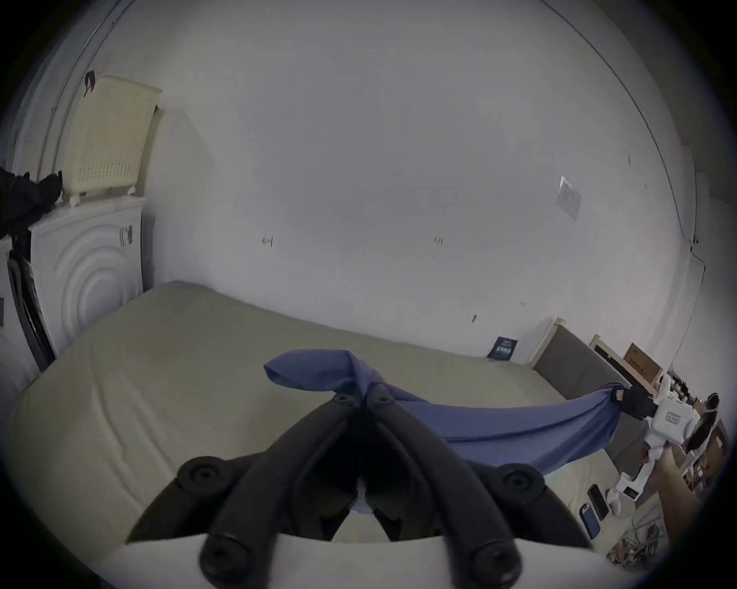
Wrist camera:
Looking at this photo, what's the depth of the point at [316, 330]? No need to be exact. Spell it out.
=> Eight hundred fifty-seven millimetres
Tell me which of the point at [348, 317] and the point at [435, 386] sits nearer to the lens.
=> The point at [435, 386]
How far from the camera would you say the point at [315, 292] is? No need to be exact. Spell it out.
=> Eight hundred ninety-one millimetres
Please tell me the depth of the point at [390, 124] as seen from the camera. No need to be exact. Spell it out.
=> Six hundred sixty-two millimetres
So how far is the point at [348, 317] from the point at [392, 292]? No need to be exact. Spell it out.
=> Two hundred sixteen millimetres
